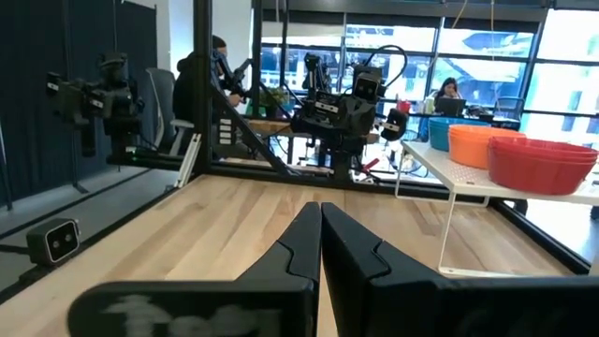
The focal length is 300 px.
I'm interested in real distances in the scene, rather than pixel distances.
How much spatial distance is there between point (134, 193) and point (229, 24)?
233.0 centimetres

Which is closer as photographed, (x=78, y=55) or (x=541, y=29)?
(x=78, y=55)

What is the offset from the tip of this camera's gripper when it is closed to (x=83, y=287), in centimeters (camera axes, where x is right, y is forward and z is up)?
(-26.5, 25.1, -12.6)

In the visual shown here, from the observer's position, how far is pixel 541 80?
4.470 m

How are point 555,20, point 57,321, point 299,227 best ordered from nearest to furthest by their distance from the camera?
point 299,227
point 57,321
point 555,20

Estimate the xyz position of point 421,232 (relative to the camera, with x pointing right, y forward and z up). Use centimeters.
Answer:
(23.1, 56.6, -12.3)

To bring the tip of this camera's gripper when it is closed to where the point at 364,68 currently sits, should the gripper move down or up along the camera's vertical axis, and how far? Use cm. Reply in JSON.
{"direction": "up", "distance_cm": 22.0}

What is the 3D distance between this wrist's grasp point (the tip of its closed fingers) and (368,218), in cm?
52.5

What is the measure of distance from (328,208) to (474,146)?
1.594ft

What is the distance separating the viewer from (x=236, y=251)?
0.460m

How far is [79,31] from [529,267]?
10.804 ft

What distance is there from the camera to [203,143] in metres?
0.783

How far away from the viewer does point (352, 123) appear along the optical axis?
0.564m

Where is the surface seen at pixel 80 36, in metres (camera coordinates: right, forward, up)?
(-1.844, 2.560, 1.106)

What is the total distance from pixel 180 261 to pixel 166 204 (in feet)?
0.692

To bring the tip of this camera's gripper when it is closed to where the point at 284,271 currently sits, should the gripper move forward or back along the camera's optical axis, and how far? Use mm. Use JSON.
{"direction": "back", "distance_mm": 48}

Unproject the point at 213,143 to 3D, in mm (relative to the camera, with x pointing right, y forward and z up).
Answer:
(-223, 813, 61)

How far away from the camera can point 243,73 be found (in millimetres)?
2148

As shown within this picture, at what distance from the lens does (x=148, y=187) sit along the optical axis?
2.902 metres

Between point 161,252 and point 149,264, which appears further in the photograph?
point 161,252

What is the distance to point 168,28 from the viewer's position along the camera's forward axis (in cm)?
341.7

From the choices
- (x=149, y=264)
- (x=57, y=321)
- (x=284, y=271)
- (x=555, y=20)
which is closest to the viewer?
(x=284, y=271)

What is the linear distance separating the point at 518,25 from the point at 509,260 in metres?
5.267

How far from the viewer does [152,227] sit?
0.516 meters

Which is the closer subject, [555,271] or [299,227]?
[299,227]

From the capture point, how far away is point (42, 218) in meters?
2.173

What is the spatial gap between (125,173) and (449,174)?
135.36 inches
